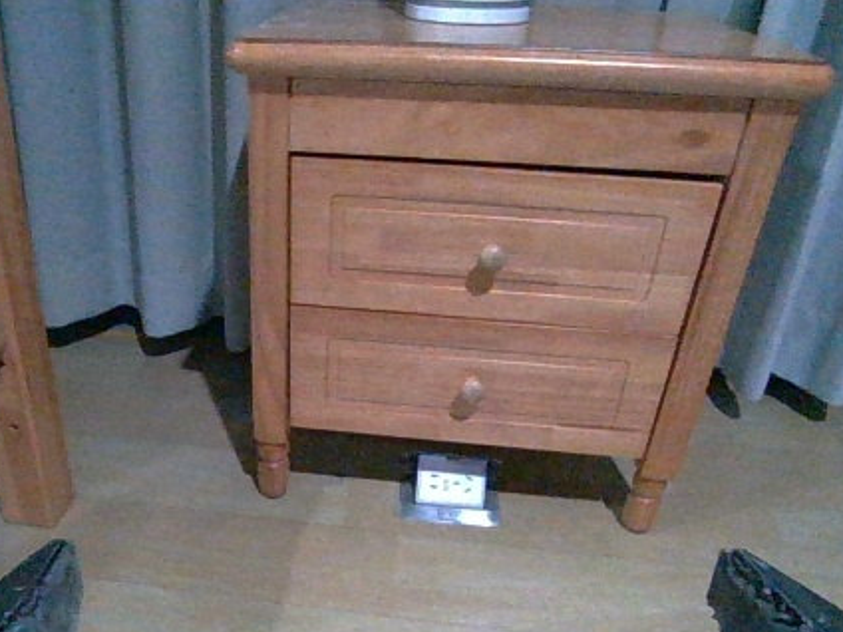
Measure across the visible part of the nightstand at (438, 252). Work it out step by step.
Actual span ≈ 43.5 cm
Edge pixels: (252, 235), (740, 282)
Span in pixels = √((740 − 252)² + (282 − 235)²) = 490 px
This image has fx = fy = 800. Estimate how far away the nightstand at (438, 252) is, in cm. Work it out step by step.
Distance = focal length × actual span ÷ span in pixels = 800 × 43.5 ÷ 490 = 71.0 cm
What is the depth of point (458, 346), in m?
0.771
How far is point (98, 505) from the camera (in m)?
0.913
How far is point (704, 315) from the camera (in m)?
0.708
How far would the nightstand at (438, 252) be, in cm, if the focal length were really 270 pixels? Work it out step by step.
Distance = focal length × actual span ÷ span in pixels = 270 × 43.5 ÷ 490 = 24.0 cm
